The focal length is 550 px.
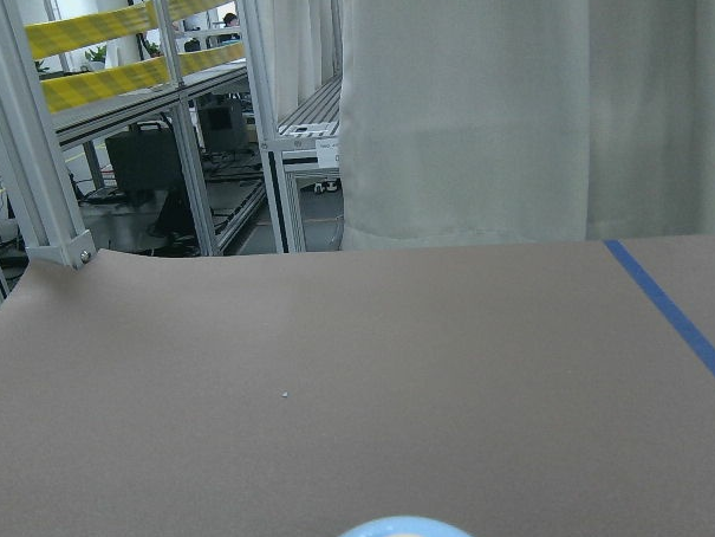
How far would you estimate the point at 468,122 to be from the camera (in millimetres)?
904

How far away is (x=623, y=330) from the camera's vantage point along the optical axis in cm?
28.3

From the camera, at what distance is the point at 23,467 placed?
233 millimetres

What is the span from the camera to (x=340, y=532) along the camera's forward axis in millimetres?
188

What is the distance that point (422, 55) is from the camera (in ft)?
2.85

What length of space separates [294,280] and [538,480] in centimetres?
21.4

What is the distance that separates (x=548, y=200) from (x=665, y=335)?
2.171 feet

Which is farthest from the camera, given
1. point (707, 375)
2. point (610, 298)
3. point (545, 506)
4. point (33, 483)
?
point (610, 298)

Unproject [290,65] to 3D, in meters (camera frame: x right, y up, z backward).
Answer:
(-0.150, 0.451, -1.219)

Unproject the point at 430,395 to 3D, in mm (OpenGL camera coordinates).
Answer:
(33, -58, -250)

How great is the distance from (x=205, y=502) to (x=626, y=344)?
0.21 meters

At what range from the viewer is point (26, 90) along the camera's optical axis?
14.18 inches

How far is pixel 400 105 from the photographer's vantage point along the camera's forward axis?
89.0 cm

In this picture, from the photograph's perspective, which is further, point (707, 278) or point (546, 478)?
point (707, 278)

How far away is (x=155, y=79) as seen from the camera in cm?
188.8

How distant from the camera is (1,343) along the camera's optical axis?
13.12 inches

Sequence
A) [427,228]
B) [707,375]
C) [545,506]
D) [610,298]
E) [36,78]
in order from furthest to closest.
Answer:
[427,228] > [36,78] > [610,298] > [707,375] > [545,506]

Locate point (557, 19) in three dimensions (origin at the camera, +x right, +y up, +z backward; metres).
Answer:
(0.293, 0.366, -0.807)

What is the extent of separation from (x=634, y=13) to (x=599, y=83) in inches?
4.16

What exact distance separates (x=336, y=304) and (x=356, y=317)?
0.073 ft

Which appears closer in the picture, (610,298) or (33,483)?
(33,483)

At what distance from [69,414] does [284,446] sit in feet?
0.38

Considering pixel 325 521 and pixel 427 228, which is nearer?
pixel 325 521
